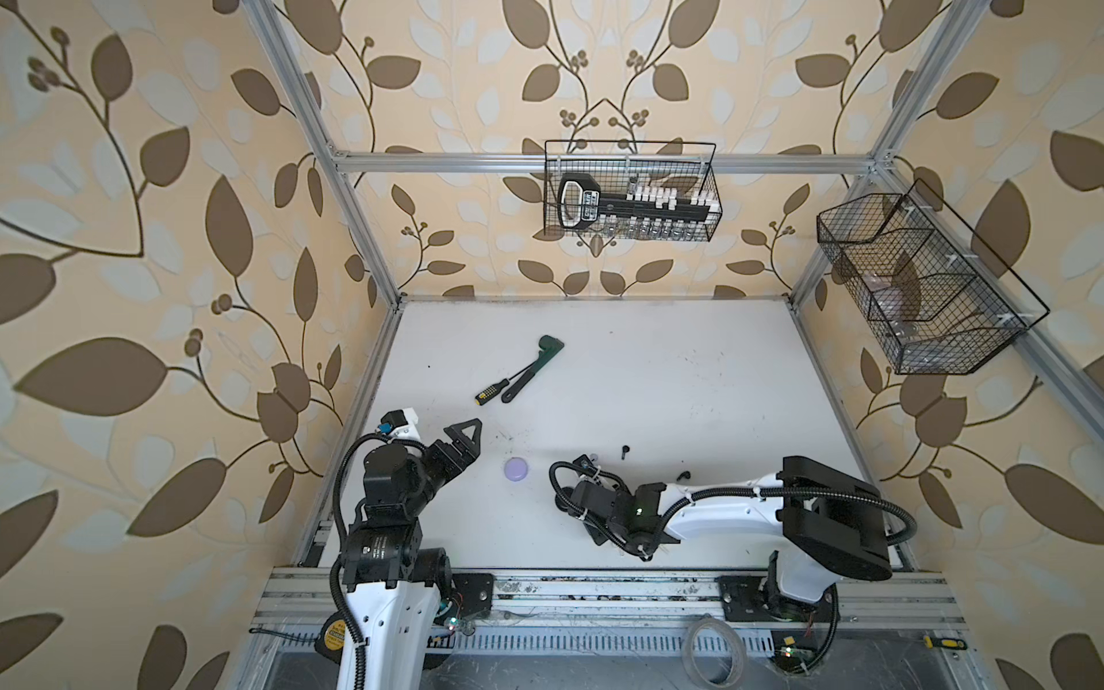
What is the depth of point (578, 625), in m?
0.73
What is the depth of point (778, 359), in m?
1.09
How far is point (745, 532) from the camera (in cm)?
50.7
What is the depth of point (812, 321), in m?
1.21
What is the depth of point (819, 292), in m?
1.17
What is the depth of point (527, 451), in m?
0.93
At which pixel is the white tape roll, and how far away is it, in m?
(688, 637), 0.678 m
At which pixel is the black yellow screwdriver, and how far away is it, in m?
(491, 390), 1.008 m
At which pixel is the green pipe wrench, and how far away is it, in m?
(551, 347), 1.097 m
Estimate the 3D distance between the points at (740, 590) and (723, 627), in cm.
8.4
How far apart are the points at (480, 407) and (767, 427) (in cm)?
66.2
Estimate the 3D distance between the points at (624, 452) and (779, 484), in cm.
47.0
